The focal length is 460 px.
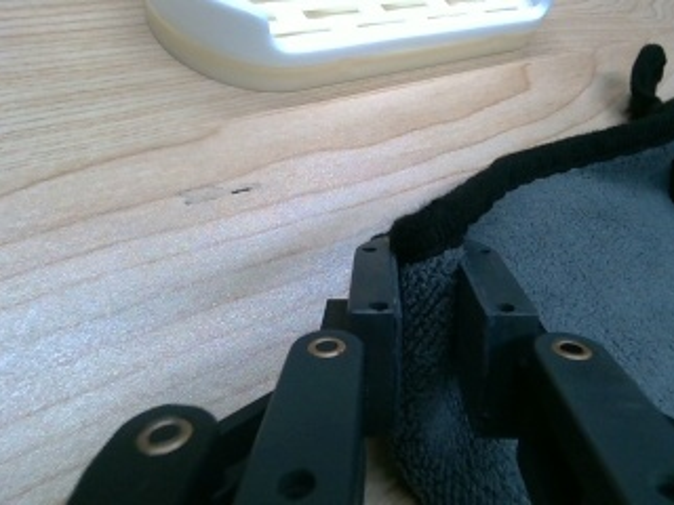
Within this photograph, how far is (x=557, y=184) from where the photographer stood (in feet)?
0.453

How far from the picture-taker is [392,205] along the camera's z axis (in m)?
0.131

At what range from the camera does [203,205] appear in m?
0.117

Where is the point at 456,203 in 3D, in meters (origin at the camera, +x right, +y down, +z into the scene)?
(0.026, -0.011, 0.096)

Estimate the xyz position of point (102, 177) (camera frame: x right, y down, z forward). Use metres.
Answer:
(-0.056, -0.018, 0.114)

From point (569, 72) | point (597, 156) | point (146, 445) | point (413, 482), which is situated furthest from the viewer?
point (569, 72)

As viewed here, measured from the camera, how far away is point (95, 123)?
0.122 meters

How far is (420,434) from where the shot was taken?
8.2cm

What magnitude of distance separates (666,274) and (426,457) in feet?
0.355

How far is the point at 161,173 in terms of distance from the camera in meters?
0.119

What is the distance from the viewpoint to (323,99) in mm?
147

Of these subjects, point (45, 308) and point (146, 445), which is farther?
point (45, 308)

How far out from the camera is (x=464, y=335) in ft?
0.269

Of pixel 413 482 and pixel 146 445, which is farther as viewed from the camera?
pixel 413 482

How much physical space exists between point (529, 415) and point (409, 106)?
0.382 feet

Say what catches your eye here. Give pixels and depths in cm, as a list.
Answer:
- cloth [626,261]: 13.3 cm

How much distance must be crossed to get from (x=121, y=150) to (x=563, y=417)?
11.4 cm

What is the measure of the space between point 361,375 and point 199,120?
95mm
